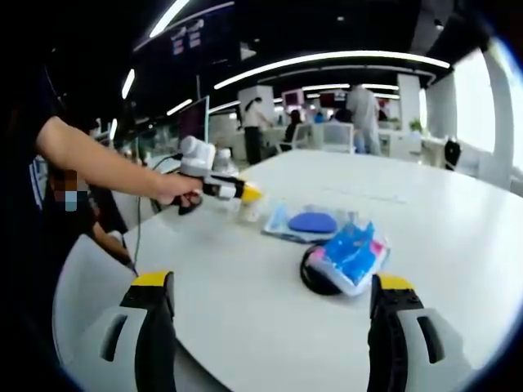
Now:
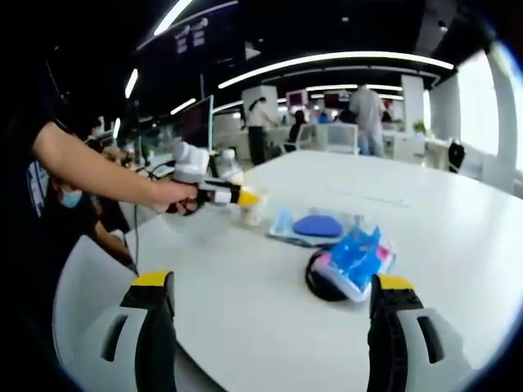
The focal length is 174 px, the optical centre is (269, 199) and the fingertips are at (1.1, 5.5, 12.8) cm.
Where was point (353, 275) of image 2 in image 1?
[347, 269]
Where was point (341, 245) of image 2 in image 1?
[335, 240]
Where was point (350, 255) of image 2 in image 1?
[344, 249]
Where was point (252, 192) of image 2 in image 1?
[255, 188]
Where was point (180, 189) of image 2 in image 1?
[185, 182]
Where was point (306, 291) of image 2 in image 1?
[301, 286]
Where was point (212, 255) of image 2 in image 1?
[211, 252]
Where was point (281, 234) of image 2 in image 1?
[276, 231]
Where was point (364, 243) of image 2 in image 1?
[358, 238]
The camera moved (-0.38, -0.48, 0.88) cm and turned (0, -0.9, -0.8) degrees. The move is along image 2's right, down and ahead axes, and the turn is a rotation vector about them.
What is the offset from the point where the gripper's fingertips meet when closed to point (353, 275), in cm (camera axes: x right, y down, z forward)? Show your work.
Same point in image 1: (347, 269)
Lens distortion: too large to triangulate
Estimated depth ≈ 21.6 cm
Right of the camera ≈ 12.3 cm
Down from the camera ≈ 11.2 cm
Offset = (right, down, depth) - fingertips = (12.3, 11.2, 21.6) - (1.1, 5.5, 12.8) = (11.2, 5.7, 8.8) cm
Between the fingers? no
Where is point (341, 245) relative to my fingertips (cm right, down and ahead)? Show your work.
Same point in image 1: (335, 240)
Lens distortion: small
Without the rotation = (335, 240) rotated by (0, 0.9, 0.8) degrees = (338, 241)
Disparity in y = 241 - 245 = -4 px, too small to triangulate
Estimated depth ≈ 27.9 cm
Right of the camera ≈ 12.7 cm
Down from the camera ≈ 8.2 cm
Offset = (right, down, depth) - fingertips = (12.7, 8.2, 27.9) - (1.1, 5.5, 12.8) = (11.6, 2.7, 15.1) cm
Between the fingers? no
